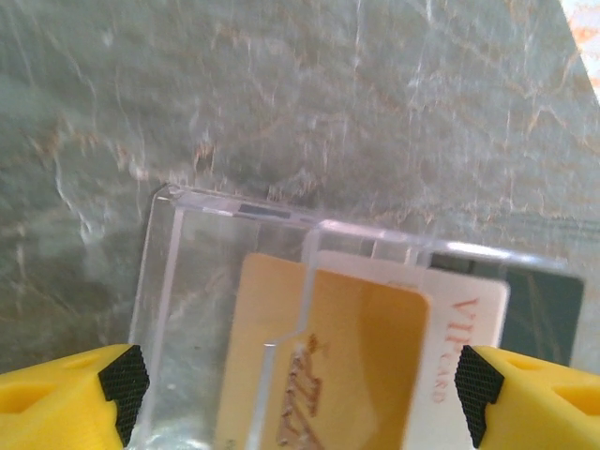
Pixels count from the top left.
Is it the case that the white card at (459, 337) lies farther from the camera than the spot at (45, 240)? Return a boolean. true
